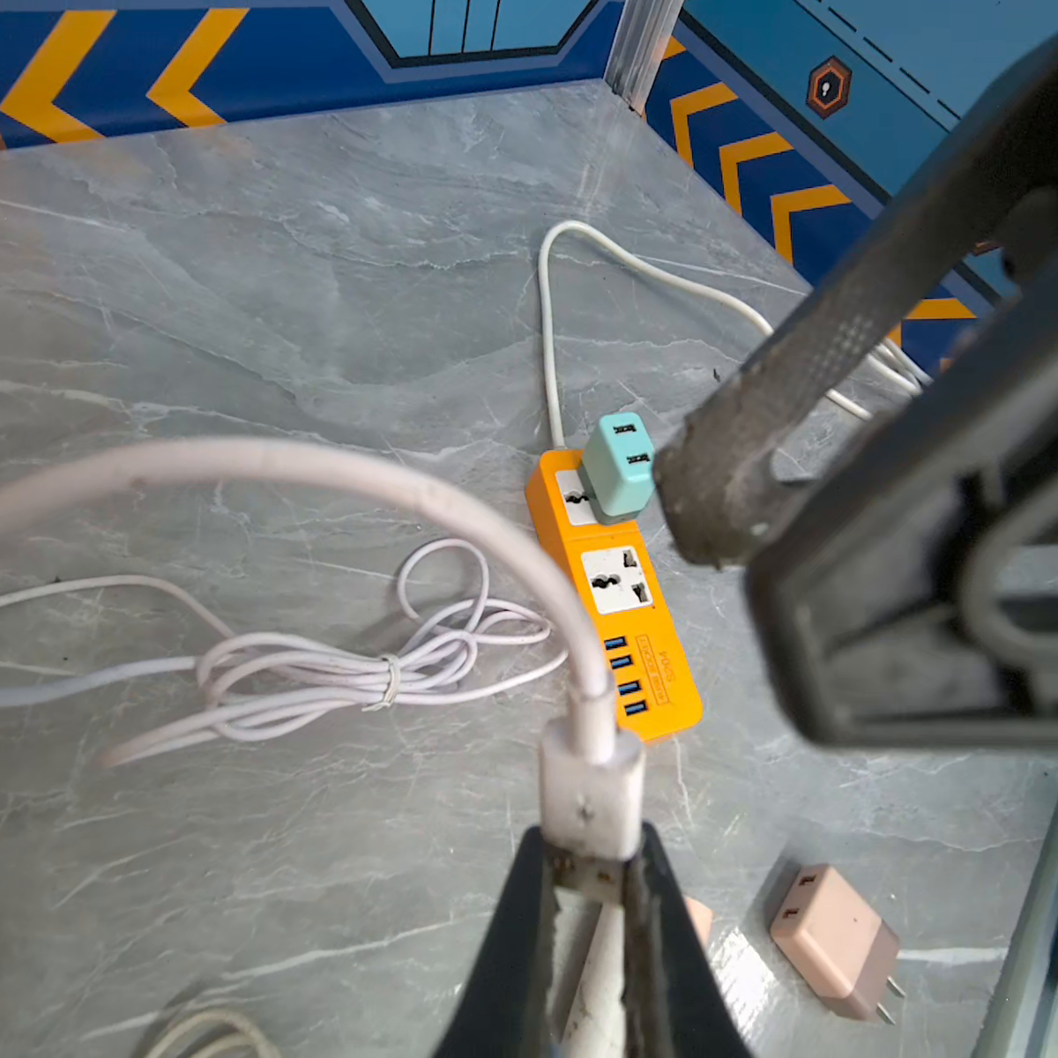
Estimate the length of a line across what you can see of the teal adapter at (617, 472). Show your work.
Actual size ≈ 5.4 cm
Endpoints: (616, 414), (619, 522)
Size in pixels = √((619 − 616)² + (522 − 414)²) = 108 px
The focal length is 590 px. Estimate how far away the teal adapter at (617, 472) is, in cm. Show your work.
Depth = focal length × actual size / size in pixels = 590 × 5.4 / 108 = 29.5 cm
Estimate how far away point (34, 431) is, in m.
0.28
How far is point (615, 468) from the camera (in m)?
0.30
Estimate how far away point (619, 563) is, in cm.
32.3
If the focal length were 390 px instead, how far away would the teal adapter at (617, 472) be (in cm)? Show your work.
Depth = focal length × actual size / size in pixels = 390 × 5.4 / 108 = 19.5 cm
